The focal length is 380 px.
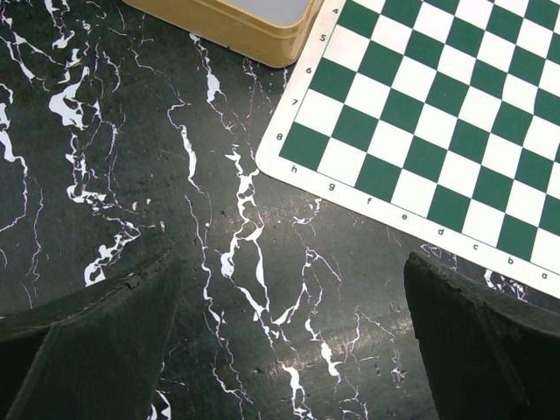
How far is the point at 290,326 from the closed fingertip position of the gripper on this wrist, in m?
0.186

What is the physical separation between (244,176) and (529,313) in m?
0.274

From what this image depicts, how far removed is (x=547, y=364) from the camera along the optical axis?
0.062 metres

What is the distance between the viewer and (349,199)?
341 millimetres

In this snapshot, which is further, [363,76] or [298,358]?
[363,76]

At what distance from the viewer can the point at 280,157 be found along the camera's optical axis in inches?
13.49

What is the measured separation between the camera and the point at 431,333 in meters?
0.117

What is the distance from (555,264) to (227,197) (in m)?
0.319

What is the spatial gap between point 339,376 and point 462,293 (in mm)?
248

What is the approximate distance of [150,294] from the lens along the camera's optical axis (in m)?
0.120

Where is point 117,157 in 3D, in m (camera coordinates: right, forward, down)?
(-0.138, 0.329, -0.044)

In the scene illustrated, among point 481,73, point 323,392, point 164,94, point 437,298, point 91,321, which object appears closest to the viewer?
point 91,321

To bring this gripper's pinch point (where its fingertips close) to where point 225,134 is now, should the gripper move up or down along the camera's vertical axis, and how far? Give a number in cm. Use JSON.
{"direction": "up", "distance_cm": 8.7}

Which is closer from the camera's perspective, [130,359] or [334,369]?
[130,359]

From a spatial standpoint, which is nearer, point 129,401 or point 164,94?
point 129,401

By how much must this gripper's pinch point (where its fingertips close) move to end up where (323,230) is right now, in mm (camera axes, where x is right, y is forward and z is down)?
(34, 186, -1)

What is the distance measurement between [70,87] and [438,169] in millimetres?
342

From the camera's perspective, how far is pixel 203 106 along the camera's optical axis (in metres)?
0.345

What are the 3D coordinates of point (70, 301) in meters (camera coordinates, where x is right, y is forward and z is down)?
(-0.051, 0.095, 0.022)

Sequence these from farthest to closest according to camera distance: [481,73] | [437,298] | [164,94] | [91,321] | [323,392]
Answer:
[481,73] > [164,94] > [323,392] > [437,298] > [91,321]

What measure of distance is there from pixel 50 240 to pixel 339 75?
11.51 inches

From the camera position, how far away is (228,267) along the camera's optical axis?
321mm

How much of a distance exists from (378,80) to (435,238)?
6.39 inches

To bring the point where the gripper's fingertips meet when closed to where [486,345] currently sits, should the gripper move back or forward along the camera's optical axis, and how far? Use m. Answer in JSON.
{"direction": "back", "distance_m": 0.067}

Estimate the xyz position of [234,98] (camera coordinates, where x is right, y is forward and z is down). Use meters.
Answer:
(-0.041, 0.349, -0.102)

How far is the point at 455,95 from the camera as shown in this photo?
371 millimetres

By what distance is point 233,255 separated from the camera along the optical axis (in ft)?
1.061
